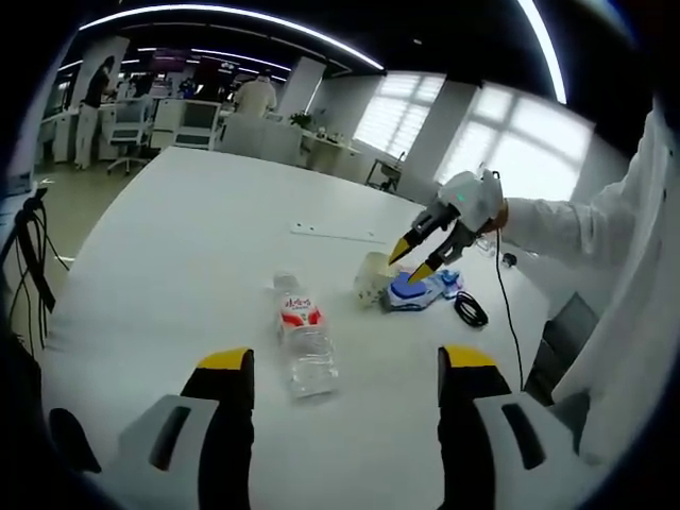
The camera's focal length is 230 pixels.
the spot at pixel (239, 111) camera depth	197.6 centimeters.
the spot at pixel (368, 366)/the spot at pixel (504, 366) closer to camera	The spot at pixel (368, 366).
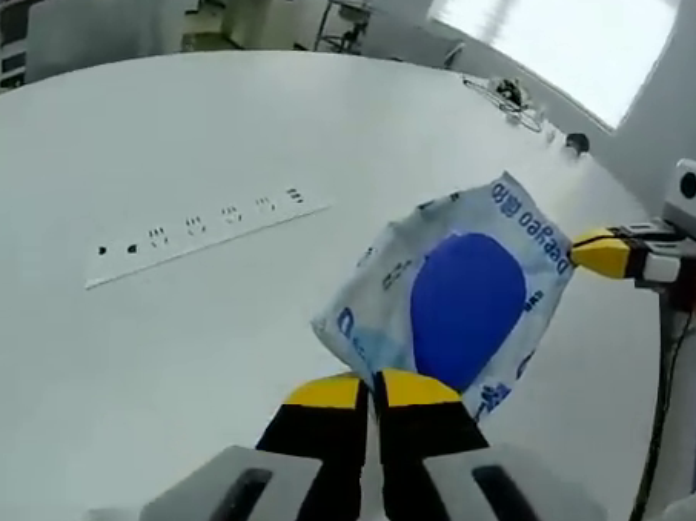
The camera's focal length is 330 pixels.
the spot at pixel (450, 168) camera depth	55.6 centimeters.
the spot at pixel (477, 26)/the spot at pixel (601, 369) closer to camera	The spot at pixel (601, 369).
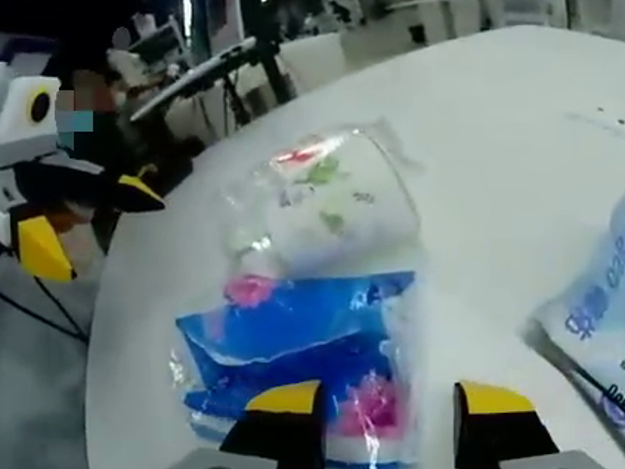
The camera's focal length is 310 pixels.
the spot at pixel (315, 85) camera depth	178.4 centimeters.
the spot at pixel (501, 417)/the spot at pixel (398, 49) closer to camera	The spot at pixel (501, 417).
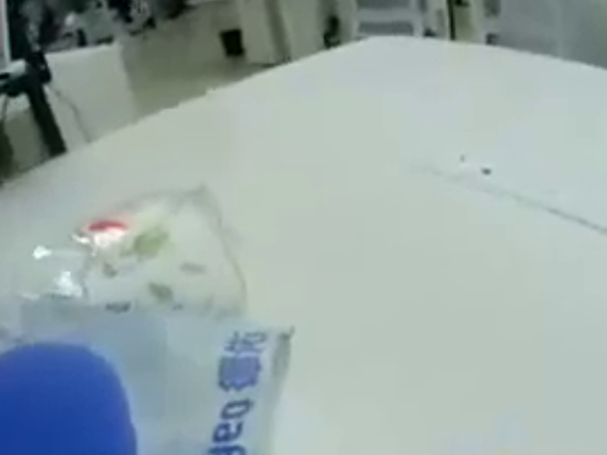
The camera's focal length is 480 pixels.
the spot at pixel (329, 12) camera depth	342.7 centimeters.
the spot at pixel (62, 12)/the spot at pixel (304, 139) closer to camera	The spot at pixel (304, 139).
